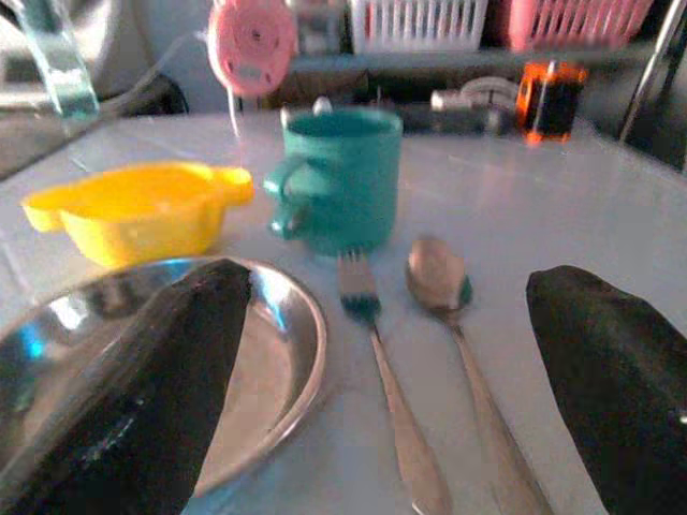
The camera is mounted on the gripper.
Q: How far does the camera sit from the spoon seen at (456,311) (cm)? Tell me briefly.
A: 27 cm from the camera.
Q: Check if the surface at (251,76) is closer to camera than the surface at (127,372). (Y/N)
A: N
Q: From this vantage point, how far off is the surface at (278,436) (cm)? Tell me briefly.
A: 16 cm from the camera.
Q: What depth does the camera see the mug seen at (338,177) at (cm)? Tell me briefly.
A: 28 cm, roughly.
Q: The fork seen at (386,391) and the surface at (435,321): which is further from the camera? Answer in a sentence.
A: I'd go with the surface at (435,321).
